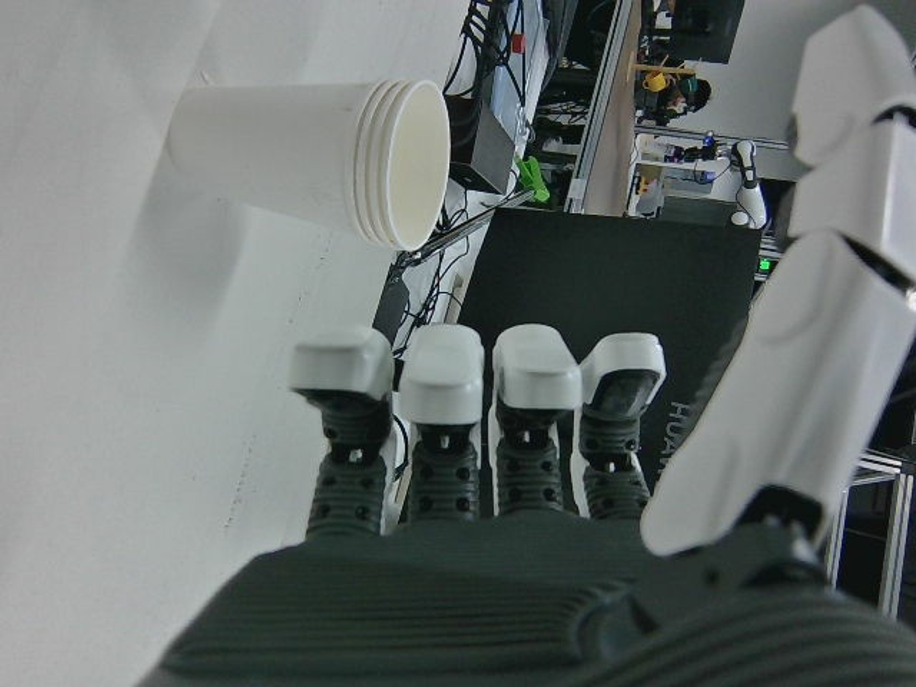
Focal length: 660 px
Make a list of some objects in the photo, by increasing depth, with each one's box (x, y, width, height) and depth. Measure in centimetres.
- white paper cup: [167, 80, 282, 170]; 28.3 cm
- black box: [445, 96, 70, 99]; 86.5 cm

